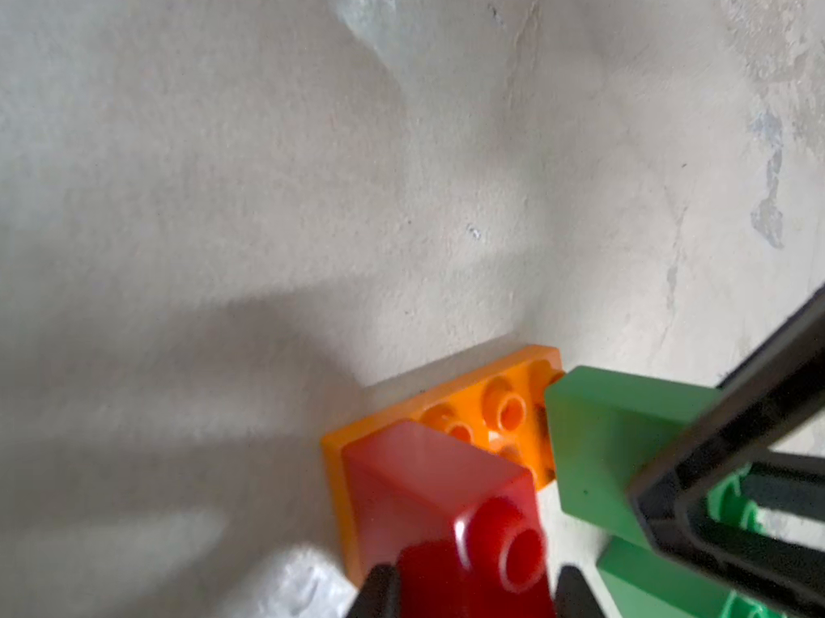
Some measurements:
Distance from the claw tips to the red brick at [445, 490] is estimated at 2.4 cm.
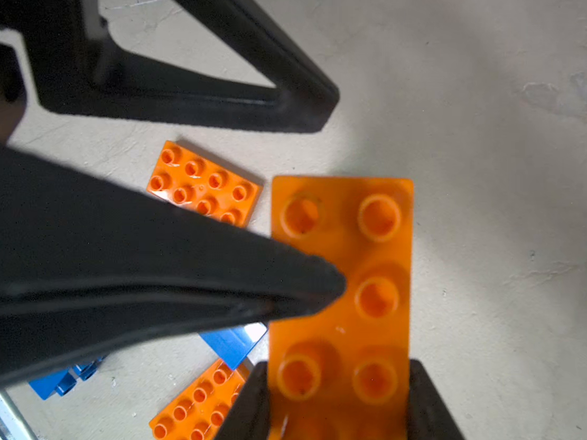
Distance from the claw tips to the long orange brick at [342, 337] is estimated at 2.1 cm.
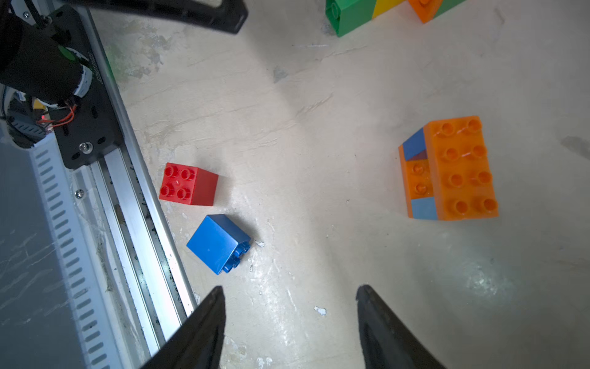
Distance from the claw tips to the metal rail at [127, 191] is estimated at 23.4 cm.
